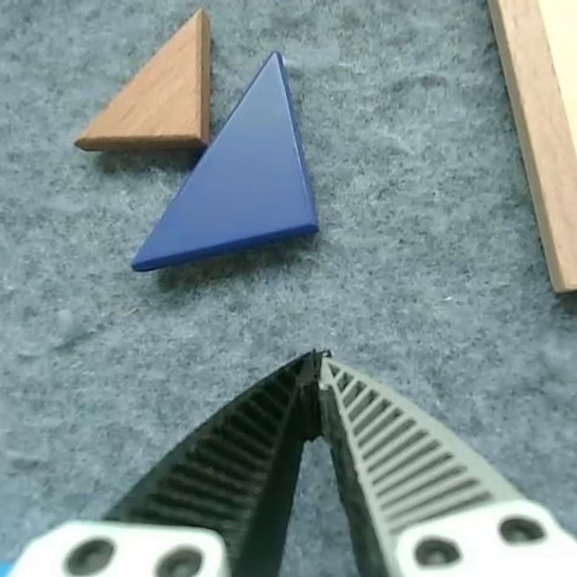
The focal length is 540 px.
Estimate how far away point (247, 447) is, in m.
0.097
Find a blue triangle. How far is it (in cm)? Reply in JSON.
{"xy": [245, 197], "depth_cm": 13.3}
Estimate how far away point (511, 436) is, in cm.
13.1
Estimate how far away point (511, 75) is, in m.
0.130
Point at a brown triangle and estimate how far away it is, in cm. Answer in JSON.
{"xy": [160, 111], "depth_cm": 13.7}
